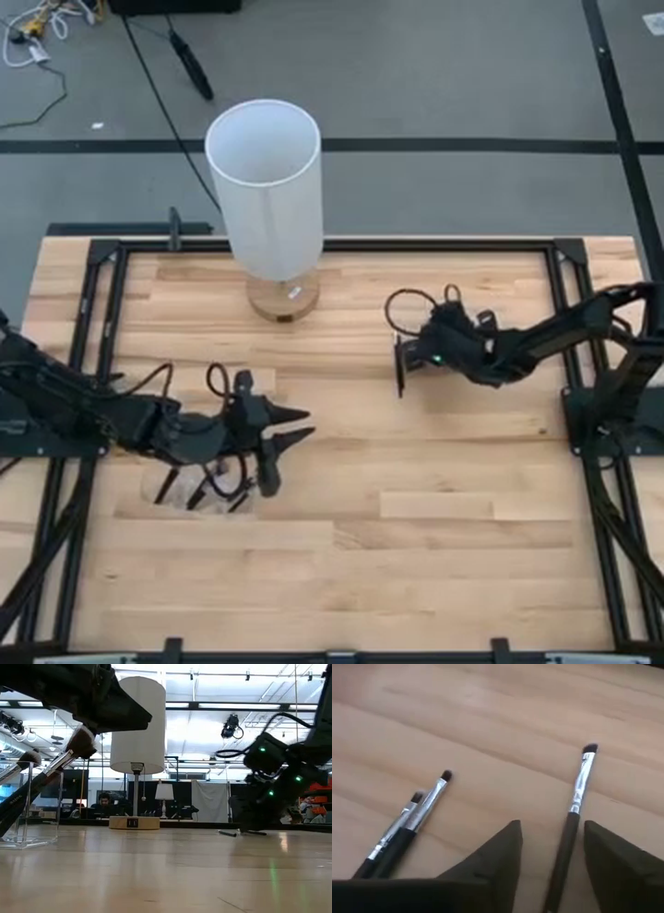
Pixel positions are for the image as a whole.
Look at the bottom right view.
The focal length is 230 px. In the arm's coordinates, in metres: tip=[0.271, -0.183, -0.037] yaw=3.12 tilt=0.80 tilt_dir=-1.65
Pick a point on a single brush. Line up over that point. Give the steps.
Single brush: at (576, 798)
Where the gripper would land: (554, 831)
Error right in the image: about 0.008 m
Error up in the image: about 0.010 m
Image right, in the arm's axes = (cos(yaw), sin(yaw)) = (cos(3.12), sin(3.12)) = (-1.000, 0.022)
Image up, in the arm's axes = (-sin(yaw), cos(yaw)) = (-0.022, -1.000)
Move = error right * image right + error up * image up = 0.008 * (-1.000, 0.022) + 0.010 * (-0.022, -1.000) = (-0.008, -0.010) m
Goal = tip + move = (0.271, -0.183) + (-0.008, -0.010) = (0.263, -0.193) m
Length of the move = sqrt((-0.008)^2 + (-0.010)^2) = 0.013 m
Lined up before the move (within 0.02 m)? 0.013 < 0.02, so yes
